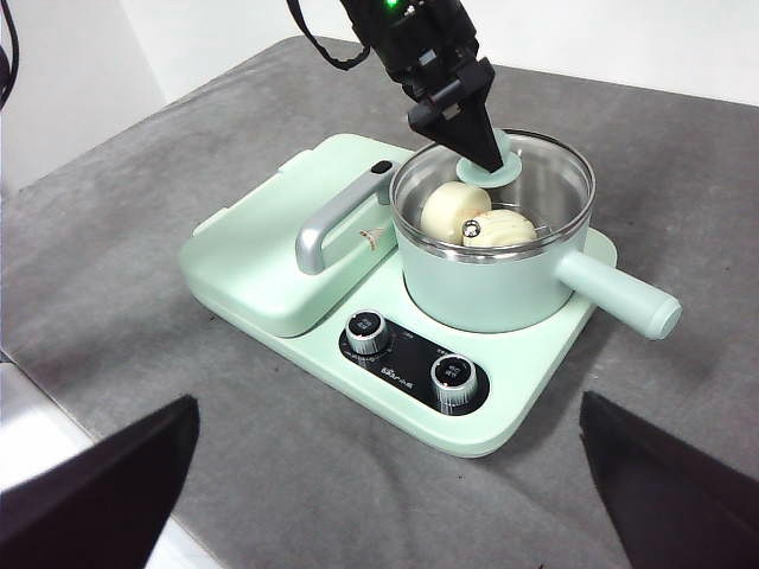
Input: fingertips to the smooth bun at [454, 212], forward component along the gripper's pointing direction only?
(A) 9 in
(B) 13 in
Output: (B) 13 in
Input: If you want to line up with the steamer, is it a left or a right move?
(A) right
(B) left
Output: (A) right
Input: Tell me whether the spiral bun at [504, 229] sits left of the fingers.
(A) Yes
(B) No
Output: (B) No
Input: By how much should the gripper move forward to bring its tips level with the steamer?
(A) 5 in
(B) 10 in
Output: (B) 10 in
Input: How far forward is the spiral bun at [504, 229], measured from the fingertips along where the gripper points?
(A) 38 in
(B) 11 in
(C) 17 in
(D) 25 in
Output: (B) 11 in
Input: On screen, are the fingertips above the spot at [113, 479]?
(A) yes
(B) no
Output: (A) yes
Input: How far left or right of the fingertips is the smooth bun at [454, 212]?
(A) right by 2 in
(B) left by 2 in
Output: (A) right by 2 in
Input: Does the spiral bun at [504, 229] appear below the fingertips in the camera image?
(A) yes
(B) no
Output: (B) no
